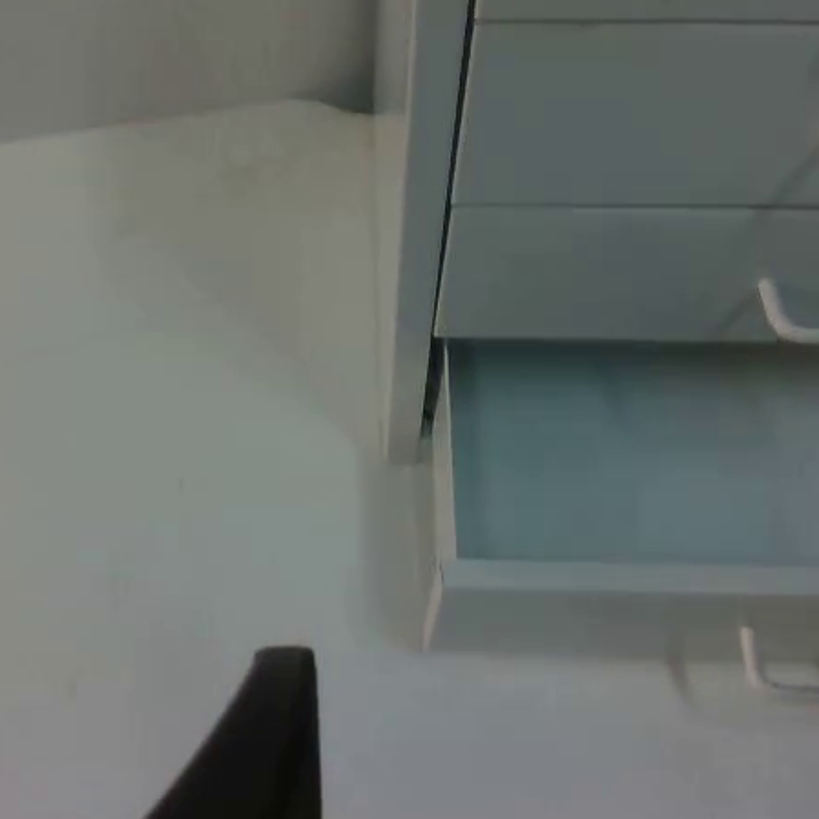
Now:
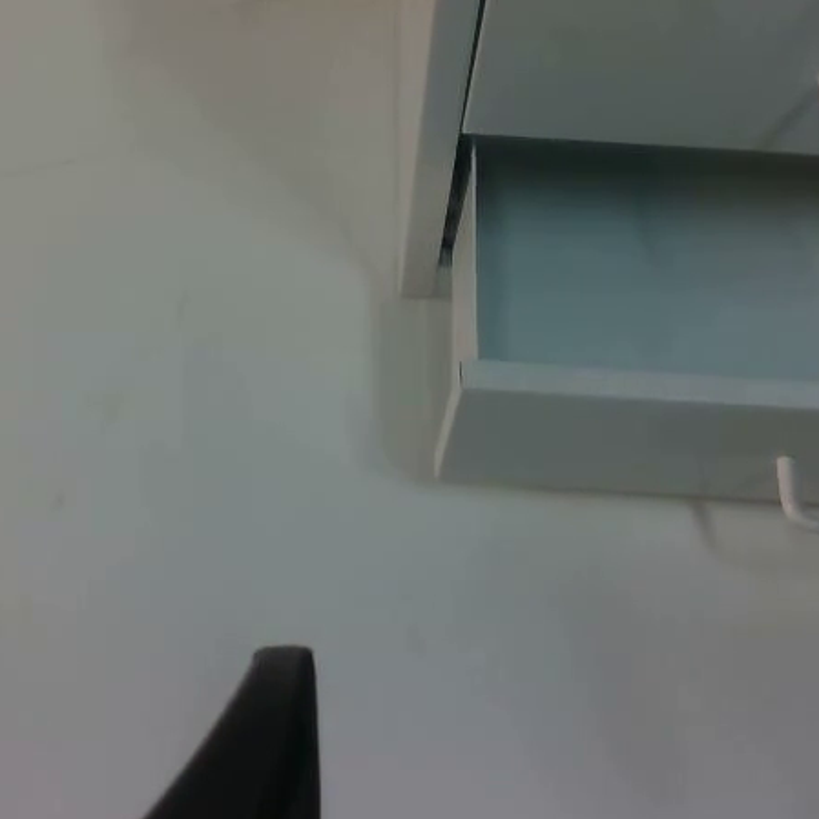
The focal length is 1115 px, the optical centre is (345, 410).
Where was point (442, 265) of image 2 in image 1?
[424, 436]
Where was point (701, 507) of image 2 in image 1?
[678, 664]
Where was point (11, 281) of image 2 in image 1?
[22, 466]
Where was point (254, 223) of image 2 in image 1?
[247, 395]
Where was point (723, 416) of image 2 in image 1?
[688, 601]
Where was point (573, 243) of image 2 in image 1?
[546, 409]
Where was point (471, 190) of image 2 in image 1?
[445, 386]
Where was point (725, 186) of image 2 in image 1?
[686, 345]
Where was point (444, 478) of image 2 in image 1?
[434, 648]
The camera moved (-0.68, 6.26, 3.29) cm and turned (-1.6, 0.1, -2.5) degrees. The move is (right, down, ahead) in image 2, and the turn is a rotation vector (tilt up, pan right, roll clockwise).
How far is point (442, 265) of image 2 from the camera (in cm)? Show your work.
Same point in image 1: (424, 436)
Lens distortion: small
Without the rotation = (424, 436) rotated by (1.6, -0.1, 2.5) degrees = (421, 408)
Shift in y = 408 - 265 = 143 px
Pixels from centre = 408 - 410 = -2 px
Depth = (focal length * move down - pixels from centre * move ahead) / shift = (1115 * 6.26 - (-2) * 3.29) / 143 = (6979.9 - (-6.58)) / 143 = 6986.48 / 143 = 48.9 cm
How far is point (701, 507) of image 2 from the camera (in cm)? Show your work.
Same point in image 1: (678, 664)
Lens distortion: small
Without the rotation = (678, 664) rotated by (1.6, -0.1, 2.5) degrees = (663, 645)
Shift in y = 645 - 507 = 138 px
Pixels from centre = 645 - 410 = 235 px
Depth = (focal length * move down - pixels from centre * move ahead) / shift = (1115 * 6.26 - 235 * 3.29) / 138 = (6979.9 - 773.15) / 138 = 6206.75 / 138 = 45.0 cm
